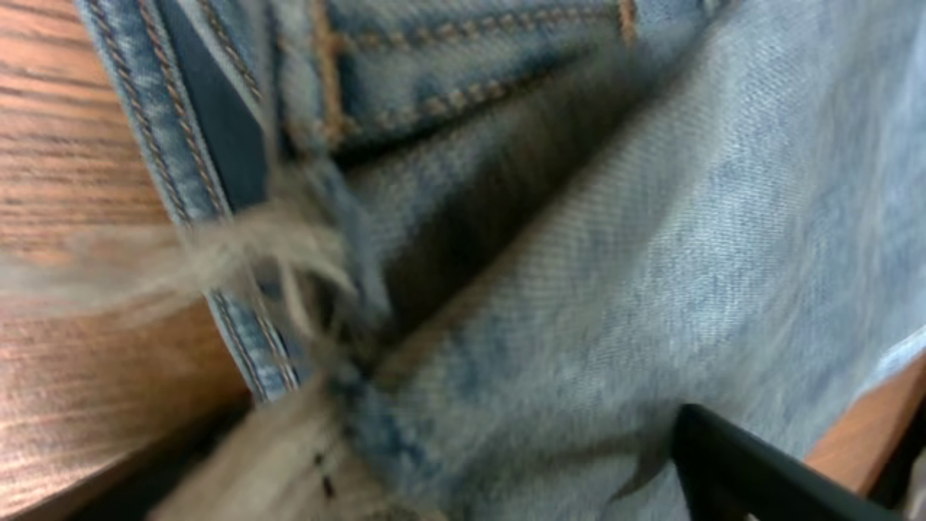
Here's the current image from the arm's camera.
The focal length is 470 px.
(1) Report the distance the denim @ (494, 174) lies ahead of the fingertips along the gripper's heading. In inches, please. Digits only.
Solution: 1.0
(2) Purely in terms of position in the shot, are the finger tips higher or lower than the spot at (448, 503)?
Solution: Higher
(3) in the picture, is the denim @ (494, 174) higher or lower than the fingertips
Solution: Higher
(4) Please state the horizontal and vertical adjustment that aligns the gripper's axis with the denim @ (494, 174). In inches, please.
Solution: right: 0.3; up: 1.8
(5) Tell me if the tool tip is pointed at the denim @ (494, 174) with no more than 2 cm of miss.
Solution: No
